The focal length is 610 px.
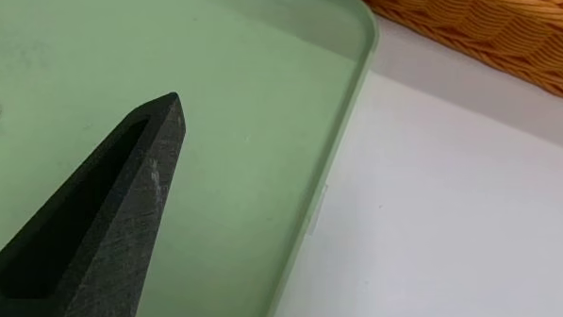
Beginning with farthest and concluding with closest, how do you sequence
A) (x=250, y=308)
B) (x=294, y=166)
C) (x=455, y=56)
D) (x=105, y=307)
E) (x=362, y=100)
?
(x=455, y=56), (x=362, y=100), (x=294, y=166), (x=250, y=308), (x=105, y=307)

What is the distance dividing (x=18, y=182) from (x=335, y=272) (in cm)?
15.5

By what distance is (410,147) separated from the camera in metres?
0.34

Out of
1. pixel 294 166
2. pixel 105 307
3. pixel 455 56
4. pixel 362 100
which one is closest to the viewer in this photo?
pixel 105 307

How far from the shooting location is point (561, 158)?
356mm

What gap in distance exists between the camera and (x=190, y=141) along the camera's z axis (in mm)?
327

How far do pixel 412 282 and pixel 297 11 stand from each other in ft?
0.59

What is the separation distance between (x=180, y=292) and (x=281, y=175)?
7.8 cm

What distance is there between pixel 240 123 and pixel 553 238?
18.5cm

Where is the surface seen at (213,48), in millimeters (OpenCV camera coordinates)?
(-38, -63, 357)

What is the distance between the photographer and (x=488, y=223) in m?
0.33

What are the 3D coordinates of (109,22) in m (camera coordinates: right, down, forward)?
(-0.095, -0.077, 0.356)

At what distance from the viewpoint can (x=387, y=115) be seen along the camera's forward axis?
13.89 inches

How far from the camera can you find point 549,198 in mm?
340

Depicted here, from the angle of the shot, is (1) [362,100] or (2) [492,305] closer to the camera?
(2) [492,305]

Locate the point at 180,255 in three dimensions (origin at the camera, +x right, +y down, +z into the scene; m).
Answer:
(-0.046, 0.045, 0.297)

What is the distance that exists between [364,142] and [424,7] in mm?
94

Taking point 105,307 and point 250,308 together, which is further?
point 250,308

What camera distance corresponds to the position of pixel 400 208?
32.4 cm

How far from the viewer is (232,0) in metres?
0.38

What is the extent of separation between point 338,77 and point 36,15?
0.556ft

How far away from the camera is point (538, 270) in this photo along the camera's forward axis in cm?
31.7

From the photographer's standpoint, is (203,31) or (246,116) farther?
(203,31)
